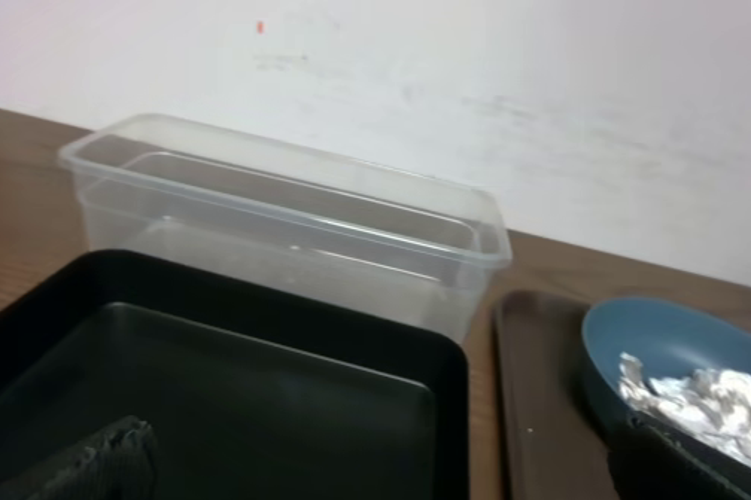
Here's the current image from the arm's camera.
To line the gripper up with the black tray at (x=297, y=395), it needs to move 53 mm to the left.
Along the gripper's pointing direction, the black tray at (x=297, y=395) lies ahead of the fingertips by 175 mm.
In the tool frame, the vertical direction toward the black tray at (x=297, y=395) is down.
